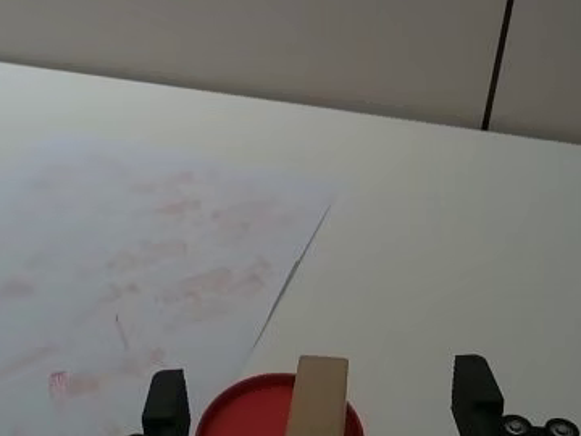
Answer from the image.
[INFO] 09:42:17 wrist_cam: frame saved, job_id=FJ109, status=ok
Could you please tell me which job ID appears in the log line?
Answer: FJ109
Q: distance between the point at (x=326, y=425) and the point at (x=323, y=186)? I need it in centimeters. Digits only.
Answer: 21.4
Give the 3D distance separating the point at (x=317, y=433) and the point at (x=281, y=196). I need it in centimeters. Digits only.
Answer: 20.6
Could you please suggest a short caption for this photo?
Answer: Gripper above a tabletop dish and block
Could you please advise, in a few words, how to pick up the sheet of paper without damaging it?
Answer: Lift gently by one edge
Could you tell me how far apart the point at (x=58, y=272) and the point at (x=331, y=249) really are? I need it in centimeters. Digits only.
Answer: 14.4
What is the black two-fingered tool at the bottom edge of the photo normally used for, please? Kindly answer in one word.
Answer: Gripping
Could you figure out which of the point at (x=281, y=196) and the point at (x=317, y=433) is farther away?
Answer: point at (x=281, y=196)
